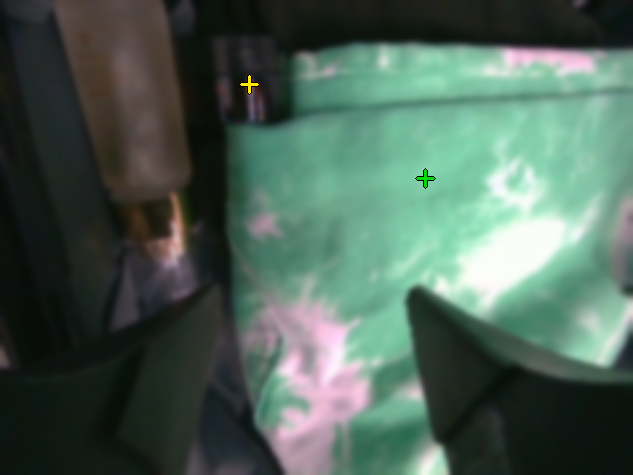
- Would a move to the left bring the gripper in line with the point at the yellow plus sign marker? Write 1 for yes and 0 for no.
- 1
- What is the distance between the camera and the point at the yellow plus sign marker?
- It's 149 mm away.
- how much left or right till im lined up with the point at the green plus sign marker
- Around 53 mm to the right.
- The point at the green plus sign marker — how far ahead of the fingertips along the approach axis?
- Looks like 61 mm.
